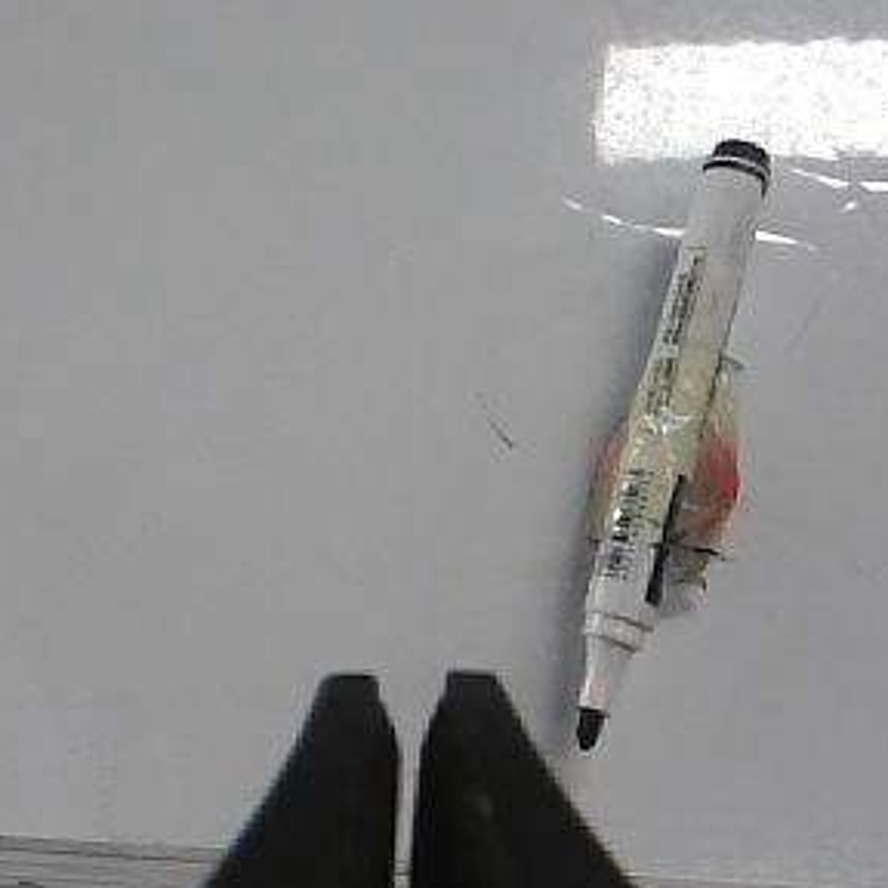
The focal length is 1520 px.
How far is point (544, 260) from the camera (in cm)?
36.0
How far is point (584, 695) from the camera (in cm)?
30.4
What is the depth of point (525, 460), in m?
0.34
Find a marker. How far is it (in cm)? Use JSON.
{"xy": [664, 442], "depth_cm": 31.5}
